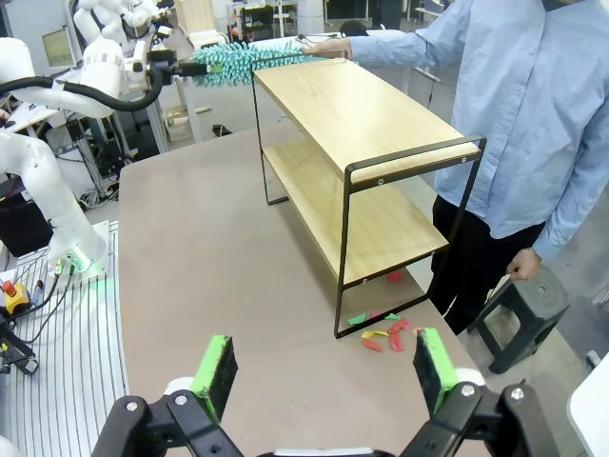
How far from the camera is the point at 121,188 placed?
1044 mm

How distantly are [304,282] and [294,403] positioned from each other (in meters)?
0.245

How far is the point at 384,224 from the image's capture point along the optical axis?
1.744ft

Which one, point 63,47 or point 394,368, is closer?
point 394,368

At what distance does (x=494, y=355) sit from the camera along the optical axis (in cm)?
122.3

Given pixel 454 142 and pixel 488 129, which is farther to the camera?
pixel 488 129

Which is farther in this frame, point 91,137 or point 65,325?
point 91,137

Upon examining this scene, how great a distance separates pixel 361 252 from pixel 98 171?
2546 mm

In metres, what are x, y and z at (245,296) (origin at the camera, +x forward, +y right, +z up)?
(0.680, -0.100, -0.116)

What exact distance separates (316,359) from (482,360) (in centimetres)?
105.1

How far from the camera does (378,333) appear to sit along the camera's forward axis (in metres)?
0.576

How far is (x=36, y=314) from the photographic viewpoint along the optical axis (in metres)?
0.865

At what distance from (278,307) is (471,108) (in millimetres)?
574

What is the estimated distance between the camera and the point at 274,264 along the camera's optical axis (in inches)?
28.59

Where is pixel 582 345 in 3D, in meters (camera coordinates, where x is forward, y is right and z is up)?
(1.172, 1.351, -0.502)

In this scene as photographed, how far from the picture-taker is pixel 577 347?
1.178 metres

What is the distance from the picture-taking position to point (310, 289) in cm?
66.5

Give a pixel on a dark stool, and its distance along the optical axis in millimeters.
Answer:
[523, 305], 968 millimeters
